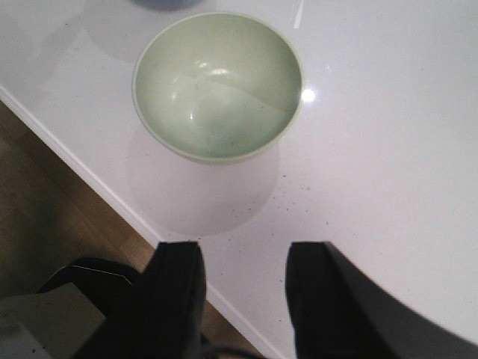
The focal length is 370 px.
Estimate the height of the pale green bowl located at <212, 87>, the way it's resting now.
about 6.6 cm
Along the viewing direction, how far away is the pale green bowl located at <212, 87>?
about 34.2 cm
